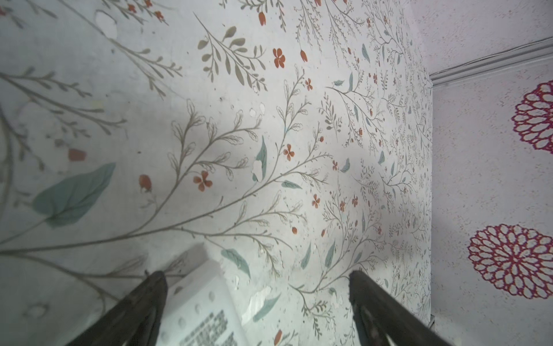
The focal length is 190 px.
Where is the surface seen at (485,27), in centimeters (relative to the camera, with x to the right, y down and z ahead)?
(59.6, -35.2, 51.1)

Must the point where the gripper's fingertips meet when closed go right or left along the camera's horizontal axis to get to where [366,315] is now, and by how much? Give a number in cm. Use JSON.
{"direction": "right", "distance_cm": 4.7}

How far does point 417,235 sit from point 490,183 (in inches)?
12.23

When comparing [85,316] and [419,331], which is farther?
[85,316]

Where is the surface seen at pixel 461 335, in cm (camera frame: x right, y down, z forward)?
(58.2, 44.0, 55.8)

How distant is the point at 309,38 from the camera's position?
0.205 meters

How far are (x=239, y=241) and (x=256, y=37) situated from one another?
0.151 m

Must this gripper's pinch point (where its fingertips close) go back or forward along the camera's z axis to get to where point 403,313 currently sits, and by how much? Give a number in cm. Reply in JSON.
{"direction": "back", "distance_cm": 2.8}

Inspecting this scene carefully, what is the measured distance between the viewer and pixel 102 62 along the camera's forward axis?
0.094m

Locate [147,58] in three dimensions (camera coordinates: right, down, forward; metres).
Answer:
(-0.062, -0.058, 0.107)

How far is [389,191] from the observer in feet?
1.184

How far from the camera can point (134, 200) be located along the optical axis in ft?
0.332

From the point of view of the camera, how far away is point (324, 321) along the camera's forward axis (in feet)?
0.699

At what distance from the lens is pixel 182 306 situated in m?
0.076

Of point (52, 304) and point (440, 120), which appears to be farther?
point (440, 120)

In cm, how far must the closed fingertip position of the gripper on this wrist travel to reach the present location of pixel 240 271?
5.4

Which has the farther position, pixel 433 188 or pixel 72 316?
pixel 433 188

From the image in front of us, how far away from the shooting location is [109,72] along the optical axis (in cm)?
9.6

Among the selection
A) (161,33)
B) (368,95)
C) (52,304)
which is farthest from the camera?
(368,95)

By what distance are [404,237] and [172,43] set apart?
0.517m

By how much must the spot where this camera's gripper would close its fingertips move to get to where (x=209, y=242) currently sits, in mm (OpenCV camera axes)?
(-32, -7, 33)

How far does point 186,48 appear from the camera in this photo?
12.1 cm

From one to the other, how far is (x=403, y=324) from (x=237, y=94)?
144 mm

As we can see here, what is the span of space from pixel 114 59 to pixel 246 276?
5.87 inches

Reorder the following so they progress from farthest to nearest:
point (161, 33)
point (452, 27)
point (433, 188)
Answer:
1. point (433, 188)
2. point (452, 27)
3. point (161, 33)

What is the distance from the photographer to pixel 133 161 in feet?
0.333

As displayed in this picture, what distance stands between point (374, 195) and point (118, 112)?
34.1 cm
